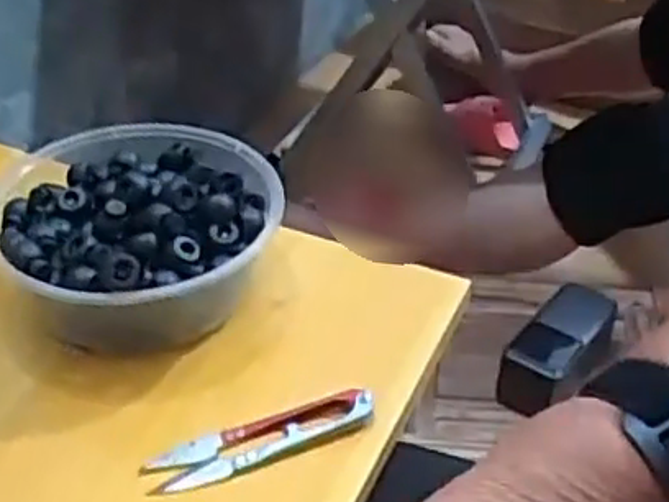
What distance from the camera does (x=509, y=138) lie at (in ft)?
5.099

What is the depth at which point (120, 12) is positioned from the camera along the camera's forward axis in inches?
54.29

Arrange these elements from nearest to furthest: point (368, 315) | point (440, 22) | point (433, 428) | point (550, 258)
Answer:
point (368, 315) → point (433, 428) → point (550, 258) → point (440, 22)

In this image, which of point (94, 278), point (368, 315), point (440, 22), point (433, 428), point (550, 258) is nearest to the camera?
point (94, 278)

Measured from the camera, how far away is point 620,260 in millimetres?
1311

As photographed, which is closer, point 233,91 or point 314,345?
point 314,345

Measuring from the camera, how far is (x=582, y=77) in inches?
61.69

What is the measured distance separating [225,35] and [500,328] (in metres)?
0.771

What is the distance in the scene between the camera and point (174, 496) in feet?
1.443

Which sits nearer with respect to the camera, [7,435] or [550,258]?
[7,435]

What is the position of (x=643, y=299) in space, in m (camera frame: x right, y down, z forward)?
(0.296, 0.046, 0.960)

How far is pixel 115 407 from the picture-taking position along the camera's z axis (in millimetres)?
478

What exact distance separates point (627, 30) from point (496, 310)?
2.337ft

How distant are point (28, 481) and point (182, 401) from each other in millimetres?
72

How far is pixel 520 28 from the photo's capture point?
163.1 cm

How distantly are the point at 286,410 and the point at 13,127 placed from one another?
0.642 meters

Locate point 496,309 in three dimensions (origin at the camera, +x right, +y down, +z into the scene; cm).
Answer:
(15.2, 5.4, 95.1)

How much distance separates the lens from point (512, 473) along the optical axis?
11.74 inches

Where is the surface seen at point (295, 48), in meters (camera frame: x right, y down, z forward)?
(-0.063, -0.333, 1.642)

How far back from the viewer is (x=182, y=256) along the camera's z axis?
1.588ft

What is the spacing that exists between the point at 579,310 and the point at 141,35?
0.839 metres

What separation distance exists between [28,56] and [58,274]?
0.590 m

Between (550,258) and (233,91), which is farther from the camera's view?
(233,91)
